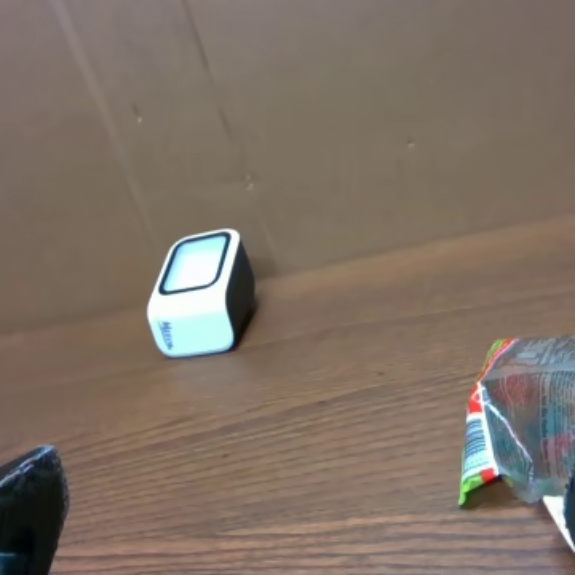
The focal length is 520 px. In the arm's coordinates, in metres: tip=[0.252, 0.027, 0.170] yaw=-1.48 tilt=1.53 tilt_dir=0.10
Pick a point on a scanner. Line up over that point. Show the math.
Scanner: pixel (200, 294)
Where the gripper would land: below the image
Offset right in the image ≈ -0.156 m
Offset up in the image ≈ 0.385 m
Image right, in the arm's axes = (cos(yaw), sin(yaw)) = (cos(-1.48), sin(-1.48)) = (0.091, -0.996)
Image up, in the arm's axes = (-sin(yaw), cos(yaw)) = (0.996, 0.091)
Move = offset right × image right + offset up × image up = -0.156 × (0.091, -0.996) + 0.385 × (0.996, 0.091) = (0.369, 0.190) m
Target = tip + move = (0.252, 0.027) + (0.369, 0.190) = (0.621, 0.217) m
Distance to move = √(0.369² + 0.190²) = 0.415 m
Lined up before moving (within 0.02 m)? 0.415 ≥ 0.02, so no
